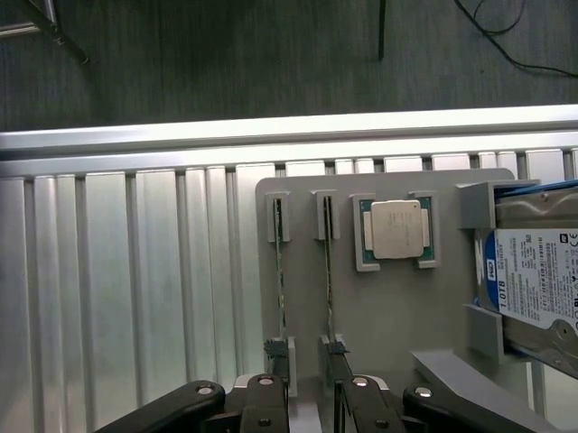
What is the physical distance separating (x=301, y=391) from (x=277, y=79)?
3.459ft

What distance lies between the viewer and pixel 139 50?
1.132m

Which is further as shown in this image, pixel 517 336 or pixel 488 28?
pixel 488 28

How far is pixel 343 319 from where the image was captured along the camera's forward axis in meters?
0.274

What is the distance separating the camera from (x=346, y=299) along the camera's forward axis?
27.4 cm

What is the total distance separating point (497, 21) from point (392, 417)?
1495mm

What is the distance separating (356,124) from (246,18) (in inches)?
41.65

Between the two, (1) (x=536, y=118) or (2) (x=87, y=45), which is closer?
(1) (x=536, y=118)

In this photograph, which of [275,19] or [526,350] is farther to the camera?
[275,19]

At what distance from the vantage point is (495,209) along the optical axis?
0.808 feet

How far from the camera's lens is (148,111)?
3.682ft

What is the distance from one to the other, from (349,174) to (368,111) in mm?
954

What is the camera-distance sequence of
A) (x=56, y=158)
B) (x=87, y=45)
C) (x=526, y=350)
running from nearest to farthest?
(x=526, y=350) < (x=56, y=158) < (x=87, y=45)

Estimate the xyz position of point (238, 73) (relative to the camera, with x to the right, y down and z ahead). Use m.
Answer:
(-0.159, -0.475, 1.141)

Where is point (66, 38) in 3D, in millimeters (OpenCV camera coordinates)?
(-648, -533, 1026)

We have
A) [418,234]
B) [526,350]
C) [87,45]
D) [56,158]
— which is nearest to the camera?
[526,350]

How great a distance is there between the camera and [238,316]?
0.281m

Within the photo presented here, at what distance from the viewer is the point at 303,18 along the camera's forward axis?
1161 mm

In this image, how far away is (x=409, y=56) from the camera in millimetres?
1173

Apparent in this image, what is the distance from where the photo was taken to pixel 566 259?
0.615ft

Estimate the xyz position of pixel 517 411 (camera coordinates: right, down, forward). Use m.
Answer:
(0.119, 0.099, 0.182)

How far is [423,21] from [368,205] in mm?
1195

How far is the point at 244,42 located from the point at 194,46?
0.160 m
